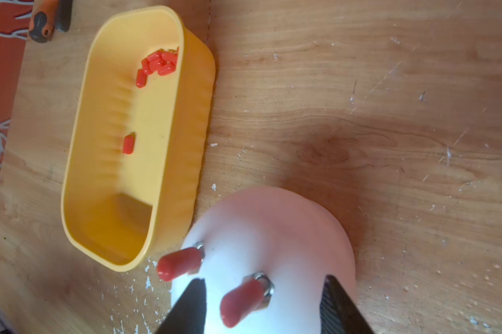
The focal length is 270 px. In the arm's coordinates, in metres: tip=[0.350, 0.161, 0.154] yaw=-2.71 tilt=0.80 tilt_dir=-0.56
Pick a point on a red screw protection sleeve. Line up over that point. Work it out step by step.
Red screw protection sleeve: at (242, 301)
Where the gripper would land: (310, 263)
Offset right in the picture: about -0.016 m
Offset up in the picture: about -0.009 m
Picture right, in the arm's axes = (cos(yaw), sin(yaw)) = (cos(-2.71), sin(-2.71)) = (-0.908, -0.418)
Picture up, in the arm's axes = (-sin(yaw), cos(yaw)) = (0.418, -0.908)
Move = offset right * picture right + offset up * picture up = -0.016 * (-0.908, -0.418) + (-0.009) * (0.418, -0.908) = (0.011, 0.015) m
Goal = tip + move = (0.350, 0.161) + (0.011, 0.015) = (0.361, 0.176) m
Length of the move = sqrt(0.011^2 + 0.015^2) = 0.019 m
Lined up before moving (within 0.02 m)? 0.019 < 0.02, so yes
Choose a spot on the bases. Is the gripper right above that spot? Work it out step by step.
Bases: at (266, 285)
Where the gripper would land: (310, 263)
Offset right in the picture: about -0.015 m
Offset up in the picture: about -0.007 m
Picture right, in the arm's axes = (cos(yaw), sin(yaw)) = (cos(-2.71), sin(-2.71)) = (-0.908, -0.418)
Picture up, in the arm's axes = (-sin(yaw), cos(yaw)) = (0.418, -0.908)
Move = offset right * picture right + offset up * picture up = -0.015 * (-0.908, -0.418) + (-0.007) * (0.418, -0.908) = (0.011, 0.013) m
Goal = tip + move = (0.350, 0.161) + (0.011, 0.013) = (0.361, 0.174) m
Length of the move = sqrt(0.011^2 + 0.013^2) = 0.017 m
Lined up (within 0.02 m)? 0.017 < 0.02, so yes
